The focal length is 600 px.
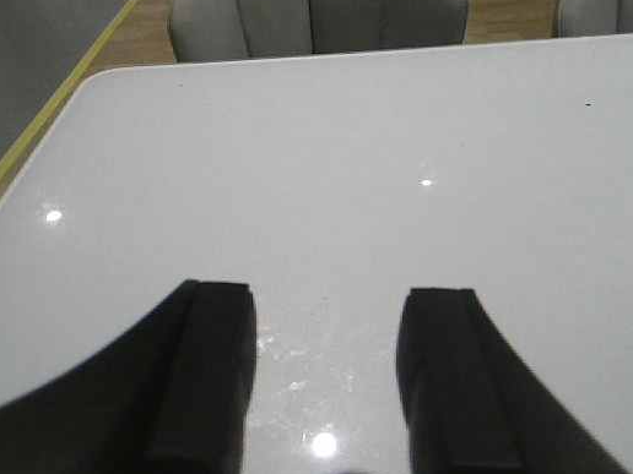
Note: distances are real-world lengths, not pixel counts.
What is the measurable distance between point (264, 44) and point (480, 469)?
1.044 metres

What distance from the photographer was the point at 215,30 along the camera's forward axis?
3.213 ft

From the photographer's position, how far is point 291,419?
15.79 inches

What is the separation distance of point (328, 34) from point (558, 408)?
1.064 meters

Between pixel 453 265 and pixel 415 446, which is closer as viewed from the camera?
pixel 415 446

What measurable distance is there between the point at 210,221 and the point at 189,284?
452 millimetres

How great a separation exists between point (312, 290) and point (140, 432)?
0.406 metres

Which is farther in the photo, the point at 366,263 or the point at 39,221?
the point at 39,221

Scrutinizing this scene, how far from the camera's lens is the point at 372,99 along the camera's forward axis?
0.712 meters

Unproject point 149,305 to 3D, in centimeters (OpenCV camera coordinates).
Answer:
(-13.3, 5.4, 49.0)

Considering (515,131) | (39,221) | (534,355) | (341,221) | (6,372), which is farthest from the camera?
(515,131)

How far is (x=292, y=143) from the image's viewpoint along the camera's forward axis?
2.146 ft

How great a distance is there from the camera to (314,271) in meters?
0.502

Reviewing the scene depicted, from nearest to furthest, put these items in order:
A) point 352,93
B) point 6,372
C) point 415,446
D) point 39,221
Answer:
1. point 415,446
2. point 6,372
3. point 39,221
4. point 352,93

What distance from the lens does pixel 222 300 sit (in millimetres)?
113

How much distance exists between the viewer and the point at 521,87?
70.5cm

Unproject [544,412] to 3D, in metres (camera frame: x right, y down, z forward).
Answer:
(0.031, 0.024, 0.083)

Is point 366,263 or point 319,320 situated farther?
point 366,263

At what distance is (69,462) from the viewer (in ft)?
0.218

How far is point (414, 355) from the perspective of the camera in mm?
102

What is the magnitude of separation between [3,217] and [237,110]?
275 mm

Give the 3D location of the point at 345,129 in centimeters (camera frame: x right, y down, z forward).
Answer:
(3.2, -12.1, 66.7)

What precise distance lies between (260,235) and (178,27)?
1.802ft
